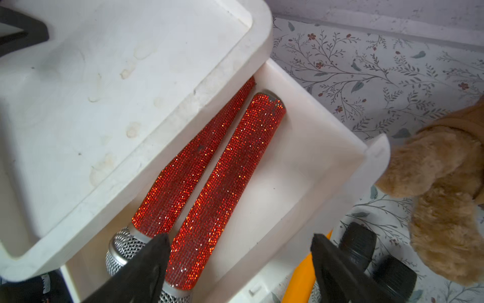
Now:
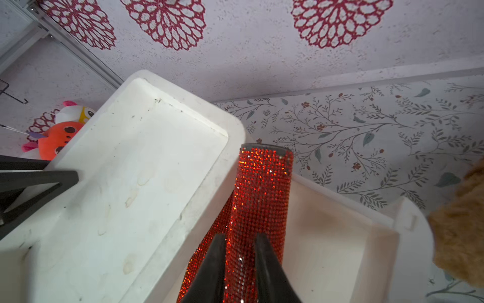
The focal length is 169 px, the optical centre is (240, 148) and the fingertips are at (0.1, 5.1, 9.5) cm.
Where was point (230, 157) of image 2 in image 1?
[252, 45]
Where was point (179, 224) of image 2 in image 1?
[192, 98]
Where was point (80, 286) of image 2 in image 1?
[75, 144]
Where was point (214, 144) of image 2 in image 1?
[231, 30]
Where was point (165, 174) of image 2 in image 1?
[170, 52]
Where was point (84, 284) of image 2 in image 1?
[81, 143]
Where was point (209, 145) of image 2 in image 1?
[224, 30]
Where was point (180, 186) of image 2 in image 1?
[188, 67]
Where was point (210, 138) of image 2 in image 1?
[227, 22]
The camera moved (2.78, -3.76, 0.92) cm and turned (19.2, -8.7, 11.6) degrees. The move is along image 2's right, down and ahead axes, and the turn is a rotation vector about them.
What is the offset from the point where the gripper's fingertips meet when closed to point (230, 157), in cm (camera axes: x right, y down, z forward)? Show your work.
Same point in image 1: (252, 45)
Lens distortion: small, but non-square pixels can throw off triangulation
Depth ≈ 13.5 cm
Right of the camera = (x − centre x) × depth ÷ focal length = (230 − 240) × 13.5 ÷ 169 = -0.8 cm
Down from the camera = (y − centre y) × depth ÷ focal length = (157 − 148) × 13.5 ÷ 169 = 0.7 cm
Offset = (right, down, depth) − fingertips = (-0.8, 0.7, 13.5) − (0.1, 5.1, 9.5) = (-0.9, -4.4, 4.0) cm
Between the fingers? no
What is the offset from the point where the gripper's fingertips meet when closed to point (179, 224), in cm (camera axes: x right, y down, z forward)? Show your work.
Same point in image 1: (192, 98)
Lens distortion: small, but non-square pixels can throw off triangulation
Depth ≈ 12.5 cm
Right of the camera ≈ -4.5 cm
Down from the camera ≈ 5.2 cm
Offset = (right, down, depth) − fingertips = (-4.5, 5.2, 12.5) − (0.1, 5.1, 9.5) = (-4.6, 0.1, 3.0) cm
Between the fingers? no
